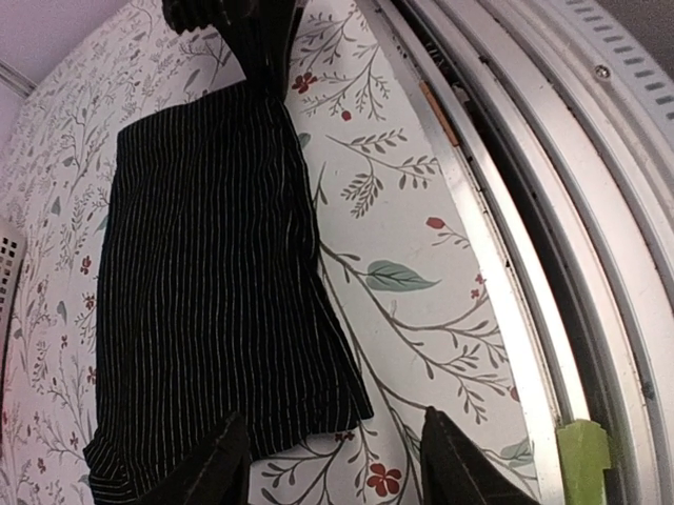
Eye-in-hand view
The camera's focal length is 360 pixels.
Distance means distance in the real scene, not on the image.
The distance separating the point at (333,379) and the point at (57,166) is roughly 41.3 centimeters.
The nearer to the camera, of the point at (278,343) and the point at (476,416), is the point at (476,416).
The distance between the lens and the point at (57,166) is 33.7 centimeters.
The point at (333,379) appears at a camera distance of 15.0 centimeters.
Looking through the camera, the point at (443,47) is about 20.4 centimeters away.
